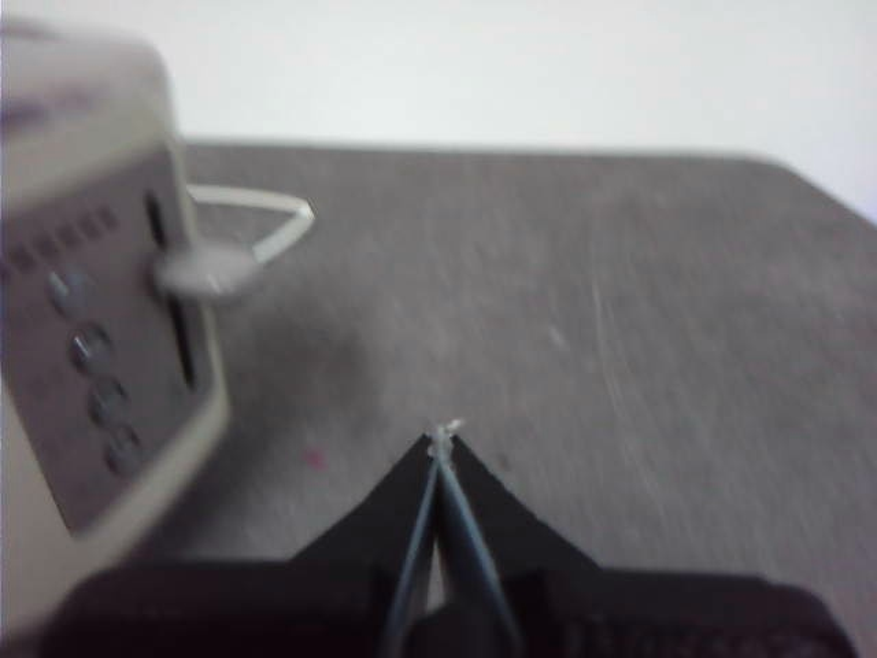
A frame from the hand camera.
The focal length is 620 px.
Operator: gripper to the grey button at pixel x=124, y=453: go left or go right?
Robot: Left.
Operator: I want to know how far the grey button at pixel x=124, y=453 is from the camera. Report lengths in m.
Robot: 0.209 meters.
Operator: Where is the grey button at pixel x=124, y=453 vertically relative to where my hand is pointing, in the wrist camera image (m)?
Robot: 0.042 meters down.
